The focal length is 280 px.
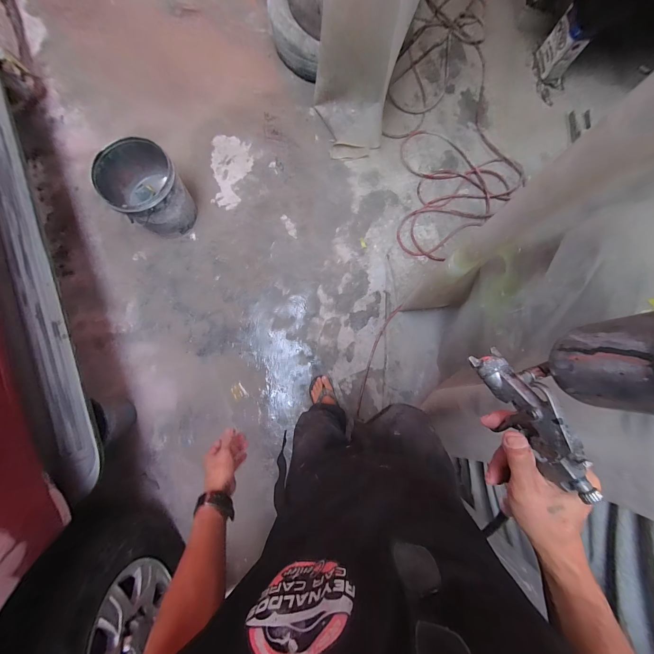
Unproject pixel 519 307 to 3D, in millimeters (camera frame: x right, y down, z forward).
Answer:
(488, -49, 720)

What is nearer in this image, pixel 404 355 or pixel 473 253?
pixel 473 253

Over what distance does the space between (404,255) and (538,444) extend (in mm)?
1231

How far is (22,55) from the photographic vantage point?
4.364ft

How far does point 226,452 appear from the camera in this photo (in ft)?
1.835

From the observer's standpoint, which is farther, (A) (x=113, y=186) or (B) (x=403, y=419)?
(A) (x=113, y=186)

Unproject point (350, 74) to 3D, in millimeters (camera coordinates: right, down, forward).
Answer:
(93, -984, 1105)

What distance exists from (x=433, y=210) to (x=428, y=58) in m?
0.775

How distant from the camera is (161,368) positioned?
50.88 inches

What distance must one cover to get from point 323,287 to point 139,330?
0.883 metres

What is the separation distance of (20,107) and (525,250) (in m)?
2.197

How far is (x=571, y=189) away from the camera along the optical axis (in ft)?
1.454

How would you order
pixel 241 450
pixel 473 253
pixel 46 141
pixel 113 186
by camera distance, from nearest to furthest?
pixel 241 450 < pixel 473 253 < pixel 113 186 < pixel 46 141

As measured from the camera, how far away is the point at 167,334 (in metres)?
1.319

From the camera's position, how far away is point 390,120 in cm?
143.5

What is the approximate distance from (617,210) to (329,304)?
3.303 feet

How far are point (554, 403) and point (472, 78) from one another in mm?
1876

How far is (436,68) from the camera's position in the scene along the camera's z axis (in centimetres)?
141.8

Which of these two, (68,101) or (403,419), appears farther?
(68,101)

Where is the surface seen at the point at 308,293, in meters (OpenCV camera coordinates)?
(-0.090, -0.164, 1.368)

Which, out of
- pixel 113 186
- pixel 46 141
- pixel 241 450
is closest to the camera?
pixel 241 450

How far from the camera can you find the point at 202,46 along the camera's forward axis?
1413 millimetres

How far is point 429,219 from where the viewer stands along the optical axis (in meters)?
1.413
